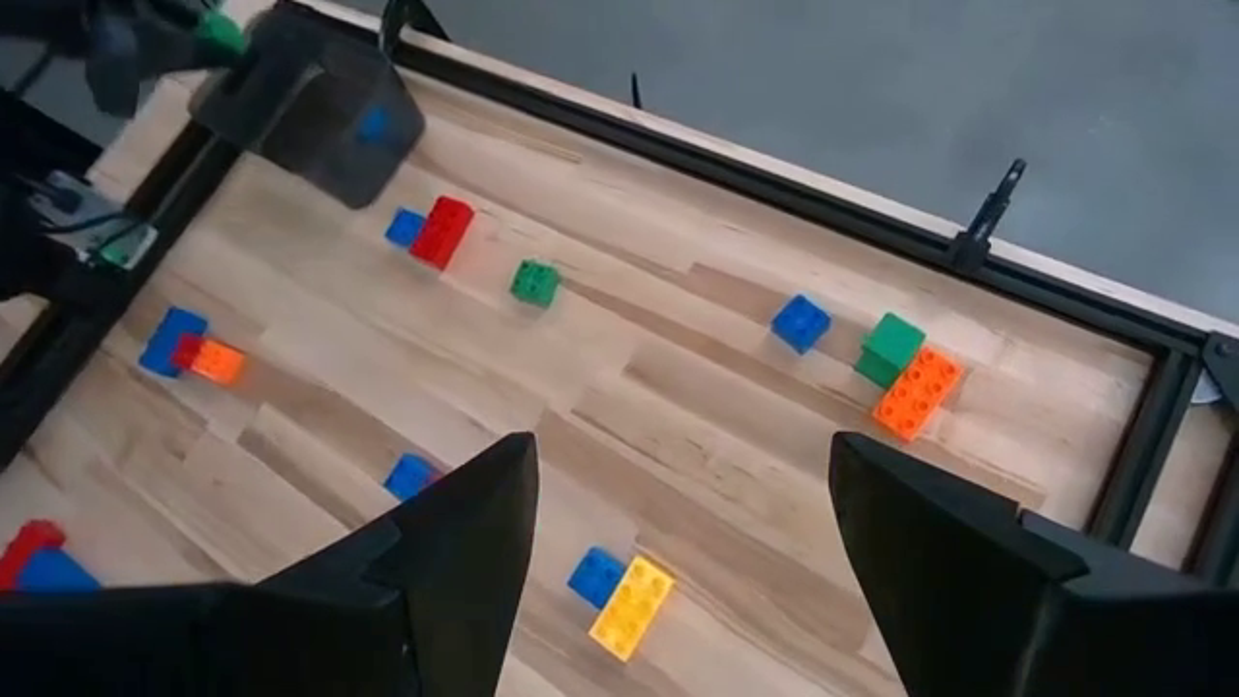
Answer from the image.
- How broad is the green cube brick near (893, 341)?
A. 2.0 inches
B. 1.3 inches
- B. 1.3 inches
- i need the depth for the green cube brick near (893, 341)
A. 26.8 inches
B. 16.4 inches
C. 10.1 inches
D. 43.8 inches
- B. 16.4 inches
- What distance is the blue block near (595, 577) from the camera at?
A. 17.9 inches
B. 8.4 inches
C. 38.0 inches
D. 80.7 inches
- A. 17.9 inches
